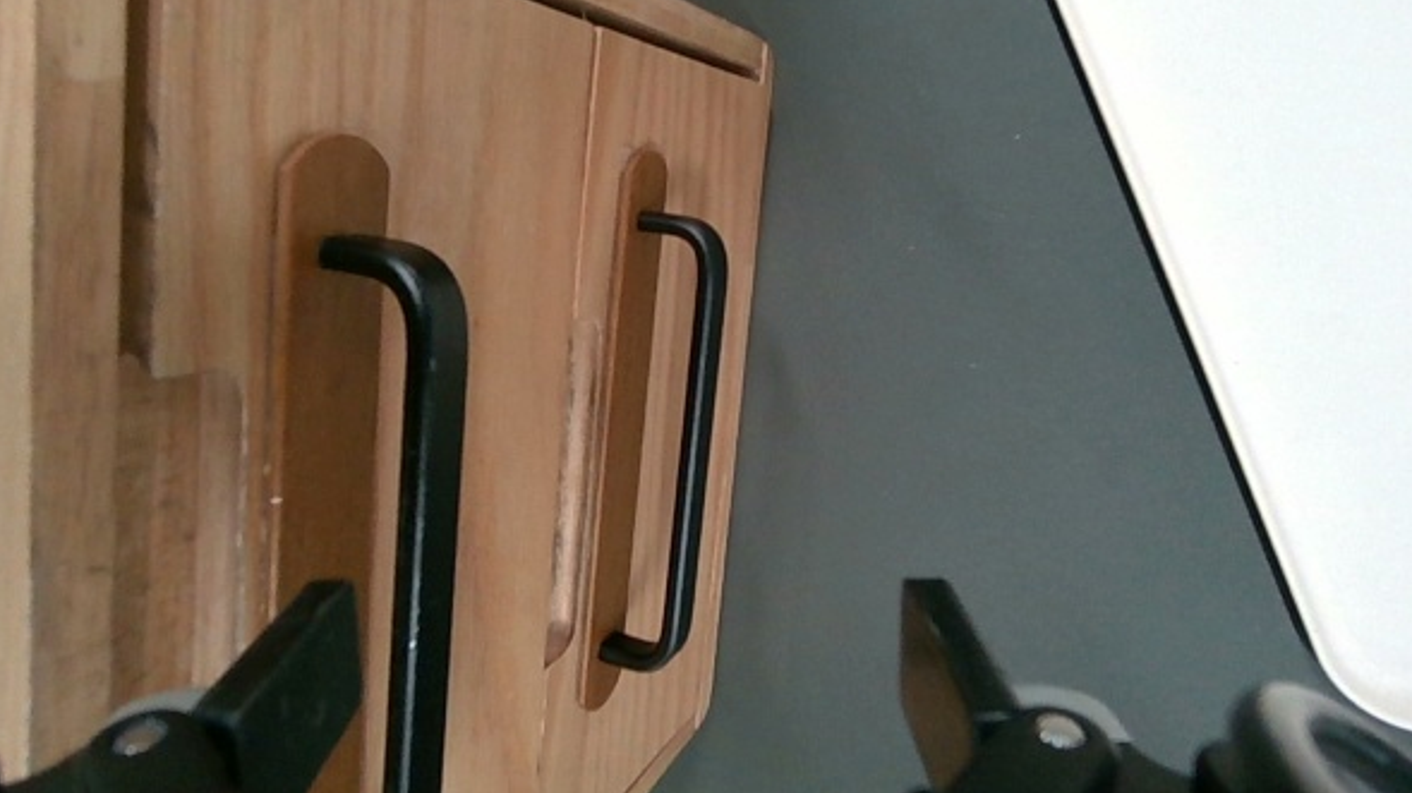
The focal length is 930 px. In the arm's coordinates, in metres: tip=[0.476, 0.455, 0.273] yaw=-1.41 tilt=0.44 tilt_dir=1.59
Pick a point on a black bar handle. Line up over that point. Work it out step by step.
Black bar handle: at (636, 655)
Spot straight below the gripper: (934, 351)
Gap right in the picture ≈ -0.084 m
Gap up in the picture ≈ -0.100 m
Picture right, in the arm's axes = (cos(yaw), sin(yaw)) = (cos(-1.41), sin(-1.41)) = (0.160, -0.987)
Picture up, in the arm's axes = (-sin(yaw), cos(yaw)) = (0.987, 0.160)
Move = gap right · picture right + gap up · picture up = -0.084 · (0.160, -0.987) + (-0.100) · (0.987, 0.160) = (-0.112, 0.067) m
Goal = tip + move = (0.476, 0.455) + (-0.112, 0.067) = (0.364, 0.522) m
Length of the move = √((-0.112)² + 0.067²) = 0.131 m
Lined up already (within 0.02 m)? 0.131 ≥ 0.02, so no
